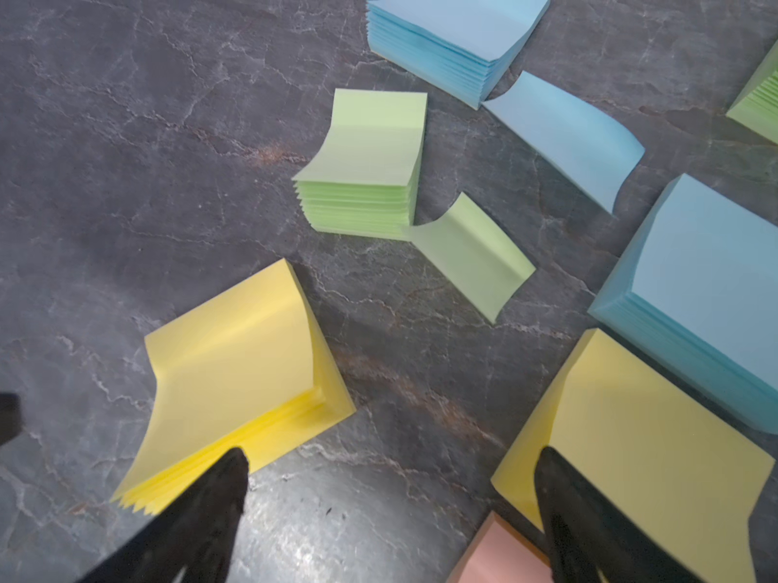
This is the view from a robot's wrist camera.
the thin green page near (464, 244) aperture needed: 3 centimeters
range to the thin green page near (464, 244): 16 centimeters
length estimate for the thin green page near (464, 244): 5 centimeters
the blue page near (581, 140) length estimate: 8 centimeters
